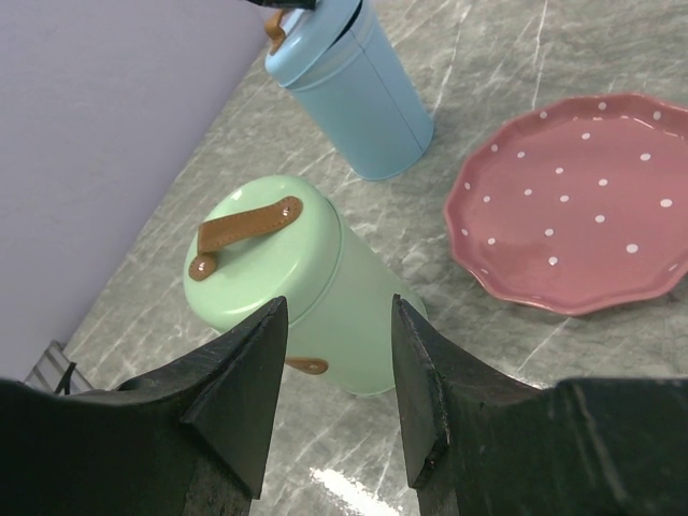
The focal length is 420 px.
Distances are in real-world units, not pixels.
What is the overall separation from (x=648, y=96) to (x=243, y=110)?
1.980ft

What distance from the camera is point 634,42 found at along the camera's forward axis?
38.0 cm

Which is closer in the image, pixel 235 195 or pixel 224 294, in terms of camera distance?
pixel 224 294

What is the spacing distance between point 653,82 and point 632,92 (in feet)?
0.142

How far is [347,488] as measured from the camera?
0.321 metres

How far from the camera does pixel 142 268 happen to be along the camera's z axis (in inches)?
25.80

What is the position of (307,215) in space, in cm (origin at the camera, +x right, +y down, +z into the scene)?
(-2.5, -2.3, 24.2)

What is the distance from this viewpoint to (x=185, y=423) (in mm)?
63

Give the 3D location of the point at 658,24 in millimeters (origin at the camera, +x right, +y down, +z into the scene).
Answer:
(275, -208, 376)

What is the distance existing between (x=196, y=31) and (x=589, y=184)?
0.730m

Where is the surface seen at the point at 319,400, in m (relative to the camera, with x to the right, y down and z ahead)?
(-0.028, 0.127, 0.372)

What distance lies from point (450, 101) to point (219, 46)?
1.769 feet

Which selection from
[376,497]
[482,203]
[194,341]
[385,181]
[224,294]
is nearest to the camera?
[224,294]

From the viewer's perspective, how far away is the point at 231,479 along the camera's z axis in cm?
8.5

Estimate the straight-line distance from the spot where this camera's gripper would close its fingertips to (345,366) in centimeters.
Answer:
15.4

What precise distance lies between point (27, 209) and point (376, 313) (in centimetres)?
61.4

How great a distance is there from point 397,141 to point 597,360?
0.265 m

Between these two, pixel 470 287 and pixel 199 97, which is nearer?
pixel 470 287

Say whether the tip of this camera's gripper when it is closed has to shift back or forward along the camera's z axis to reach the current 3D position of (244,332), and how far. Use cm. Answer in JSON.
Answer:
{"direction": "back", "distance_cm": 4.1}

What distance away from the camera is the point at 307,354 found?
0.884ft

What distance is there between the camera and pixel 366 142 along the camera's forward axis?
42.0 centimetres

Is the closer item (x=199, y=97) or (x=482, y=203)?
(x=482, y=203)

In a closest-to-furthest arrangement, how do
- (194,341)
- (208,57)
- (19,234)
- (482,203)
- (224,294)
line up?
(224,294) < (482,203) < (194,341) < (19,234) < (208,57)

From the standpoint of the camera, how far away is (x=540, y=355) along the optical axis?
29.5cm

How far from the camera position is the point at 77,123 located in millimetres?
651

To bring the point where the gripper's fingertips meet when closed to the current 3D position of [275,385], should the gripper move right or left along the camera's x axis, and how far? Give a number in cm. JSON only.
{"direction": "left", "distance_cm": 1.8}

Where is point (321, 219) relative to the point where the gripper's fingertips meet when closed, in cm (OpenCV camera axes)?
(-1.2, -3.9, 9.2)
